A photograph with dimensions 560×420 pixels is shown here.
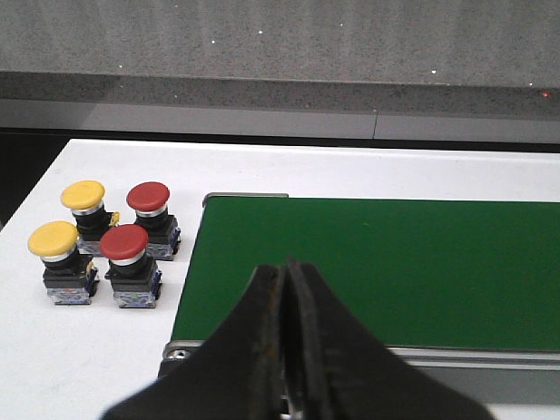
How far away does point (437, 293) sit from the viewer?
1.087ft

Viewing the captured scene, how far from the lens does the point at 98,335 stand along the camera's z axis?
15.17 inches

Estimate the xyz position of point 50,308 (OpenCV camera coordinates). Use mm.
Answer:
(-205, 88, 405)

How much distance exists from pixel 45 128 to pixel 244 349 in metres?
0.646

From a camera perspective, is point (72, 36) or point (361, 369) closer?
point (361, 369)

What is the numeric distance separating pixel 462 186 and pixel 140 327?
38.7 centimetres

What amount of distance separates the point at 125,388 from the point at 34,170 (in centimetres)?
45.1

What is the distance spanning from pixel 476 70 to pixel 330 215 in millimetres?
307

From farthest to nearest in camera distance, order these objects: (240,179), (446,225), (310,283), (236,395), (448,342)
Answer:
(240,179) > (446,225) > (448,342) > (310,283) > (236,395)

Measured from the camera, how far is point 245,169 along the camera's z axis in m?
0.559

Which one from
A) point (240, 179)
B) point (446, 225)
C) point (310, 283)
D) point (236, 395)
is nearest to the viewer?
point (236, 395)

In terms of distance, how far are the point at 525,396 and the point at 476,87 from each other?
33.9 centimetres

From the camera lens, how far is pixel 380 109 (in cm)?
55.1

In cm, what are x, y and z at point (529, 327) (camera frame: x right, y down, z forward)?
(17.0, 8.0, 30.9)

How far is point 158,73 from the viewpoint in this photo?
0.545 meters

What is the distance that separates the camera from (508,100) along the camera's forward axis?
1.724ft

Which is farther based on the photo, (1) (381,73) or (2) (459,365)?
(1) (381,73)

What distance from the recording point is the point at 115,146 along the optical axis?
59.8 centimetres

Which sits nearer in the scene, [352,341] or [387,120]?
[352,341]

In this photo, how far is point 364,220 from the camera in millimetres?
389

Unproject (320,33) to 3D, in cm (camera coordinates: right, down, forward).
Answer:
(6.0, -25.9, 64.4)

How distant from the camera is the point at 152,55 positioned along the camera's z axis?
1.918 feet

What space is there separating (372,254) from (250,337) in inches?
11.55
